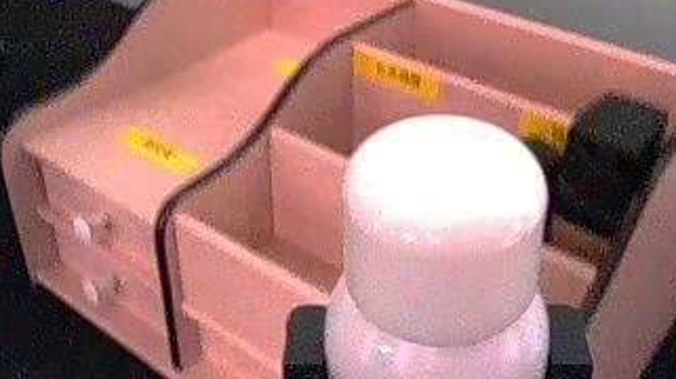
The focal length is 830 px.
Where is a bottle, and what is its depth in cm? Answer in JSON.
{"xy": [434, 316], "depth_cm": 12.8}
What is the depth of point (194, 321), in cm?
36.7
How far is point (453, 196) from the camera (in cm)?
12.5
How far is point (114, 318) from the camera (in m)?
0.400
